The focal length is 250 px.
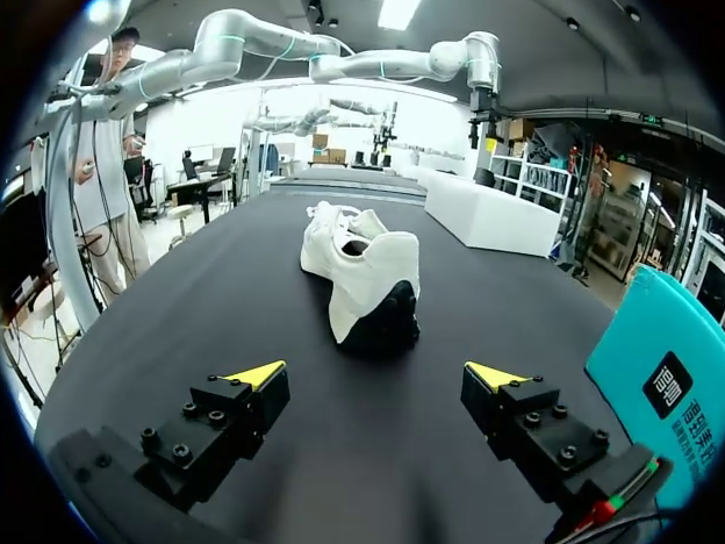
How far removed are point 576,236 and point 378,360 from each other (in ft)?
11.986

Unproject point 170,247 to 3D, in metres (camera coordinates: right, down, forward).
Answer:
(-2.176, -0.294, 2.117)

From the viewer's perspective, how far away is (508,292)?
374mm

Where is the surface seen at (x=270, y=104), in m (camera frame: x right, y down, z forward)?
(-0.788, -1.395, 1.575)

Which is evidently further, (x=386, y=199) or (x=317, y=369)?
(x=386, y=199)

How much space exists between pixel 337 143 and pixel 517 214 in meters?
4.226

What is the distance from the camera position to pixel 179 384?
0.160 m

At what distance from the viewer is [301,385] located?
19.1 centimetres

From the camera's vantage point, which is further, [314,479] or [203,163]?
[203,163]

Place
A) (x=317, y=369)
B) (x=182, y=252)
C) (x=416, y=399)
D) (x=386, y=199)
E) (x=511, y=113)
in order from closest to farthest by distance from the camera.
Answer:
(x=416, y=399) < (x=317, y=369) < (x=182, y=252) < (x=386, y=199) < (x=511, y=113)

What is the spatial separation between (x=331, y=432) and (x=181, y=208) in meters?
2.959

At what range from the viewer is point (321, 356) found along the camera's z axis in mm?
224

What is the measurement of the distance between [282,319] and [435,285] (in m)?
0.233

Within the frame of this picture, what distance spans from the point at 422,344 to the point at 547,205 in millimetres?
4367

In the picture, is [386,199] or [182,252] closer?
[182,252]

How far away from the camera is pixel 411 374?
0.212 metres

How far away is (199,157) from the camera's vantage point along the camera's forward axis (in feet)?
13.074

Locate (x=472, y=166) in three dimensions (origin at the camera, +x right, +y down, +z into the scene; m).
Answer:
(2.204, -2.165, 4.287)

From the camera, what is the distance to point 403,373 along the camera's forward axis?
213 millimetres

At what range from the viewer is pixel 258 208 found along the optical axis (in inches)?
27.95

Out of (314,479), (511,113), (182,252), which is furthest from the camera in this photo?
(511,113)

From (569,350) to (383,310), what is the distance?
0.282 m

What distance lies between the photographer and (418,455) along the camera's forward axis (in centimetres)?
13.9
